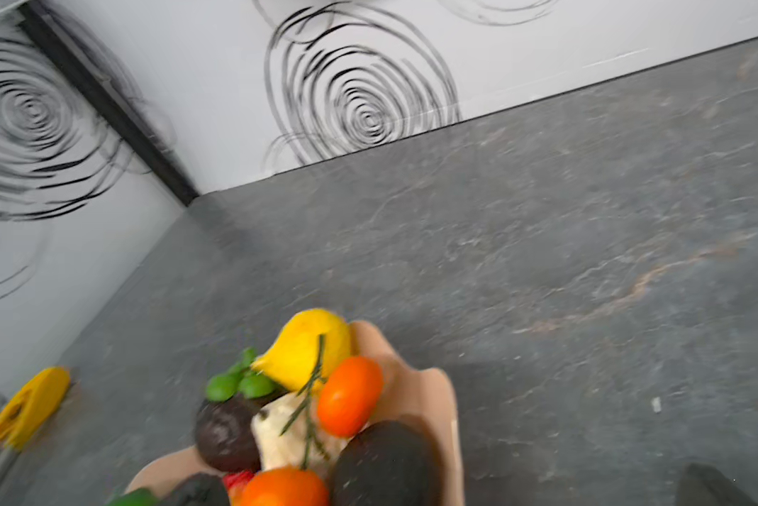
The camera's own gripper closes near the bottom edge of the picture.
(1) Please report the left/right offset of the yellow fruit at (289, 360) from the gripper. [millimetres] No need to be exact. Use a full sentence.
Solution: I need to move sideways to line up with the yellow fruit at (289, 360), and the move is 100 mm to the left.
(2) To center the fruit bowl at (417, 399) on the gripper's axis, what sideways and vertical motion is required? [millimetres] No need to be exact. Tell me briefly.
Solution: Shift 19 mm to the left and 143 mm down.
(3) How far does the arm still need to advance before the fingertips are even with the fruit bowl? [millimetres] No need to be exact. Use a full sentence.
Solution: Along where the gripper points, the separation between its tips and the fruit bowl is 160 mm.
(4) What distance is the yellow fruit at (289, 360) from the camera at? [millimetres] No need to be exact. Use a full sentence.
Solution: The distance from the camera to the yellow fruit at (289, 360) is 304 mm.
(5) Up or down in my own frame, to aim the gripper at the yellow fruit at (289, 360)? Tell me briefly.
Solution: Shift down.
